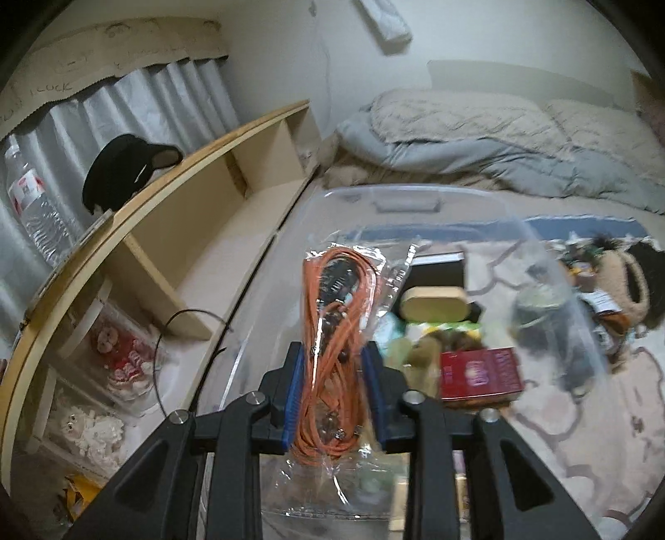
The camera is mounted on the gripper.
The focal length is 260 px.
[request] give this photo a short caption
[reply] gripper holding a bagged orange cord over a clear bin
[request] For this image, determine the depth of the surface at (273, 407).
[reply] The surface at (273, 407) sits 77 millimetres from the camera.
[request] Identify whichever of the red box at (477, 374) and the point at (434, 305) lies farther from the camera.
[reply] Between the red box at (477, 374) and the point at (434, 305), the one lying at greater depth is the point at (434, 305).
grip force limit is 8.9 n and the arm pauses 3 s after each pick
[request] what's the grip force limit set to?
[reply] the grip force limit is 8.9 n.
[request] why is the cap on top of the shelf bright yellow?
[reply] it isn't yellow, the cap on the shelf is black.
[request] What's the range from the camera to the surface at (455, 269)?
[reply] The distance from the camera to the surface at (455, 269) is 308 millimetres.
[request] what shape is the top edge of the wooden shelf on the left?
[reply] a long curve
